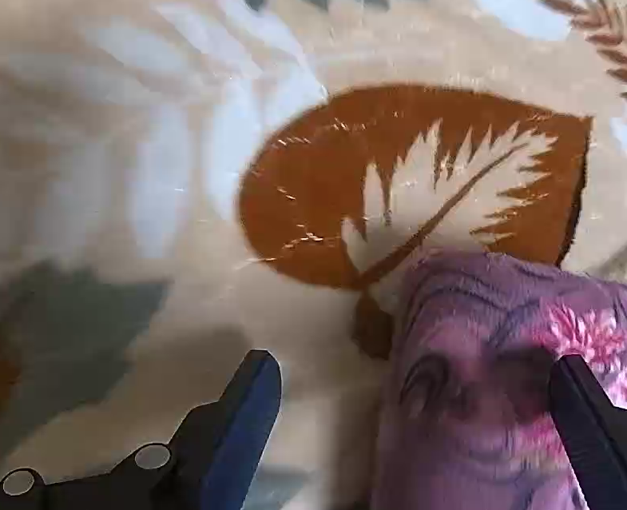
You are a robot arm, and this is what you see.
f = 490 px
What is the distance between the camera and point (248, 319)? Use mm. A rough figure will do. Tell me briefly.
It's about 137 mm away.

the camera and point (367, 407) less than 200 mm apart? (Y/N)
Y

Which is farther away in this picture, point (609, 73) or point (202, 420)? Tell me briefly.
Point (609, 73) is the more distant one.

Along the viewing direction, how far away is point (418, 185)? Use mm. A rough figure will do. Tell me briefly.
Roughly 167 mm.

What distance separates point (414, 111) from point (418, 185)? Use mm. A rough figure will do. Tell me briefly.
28 mm or so.

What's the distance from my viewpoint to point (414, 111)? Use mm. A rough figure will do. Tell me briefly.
Close to 171 mm.

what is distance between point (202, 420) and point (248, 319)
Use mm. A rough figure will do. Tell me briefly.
Somewhere around 46 mm.

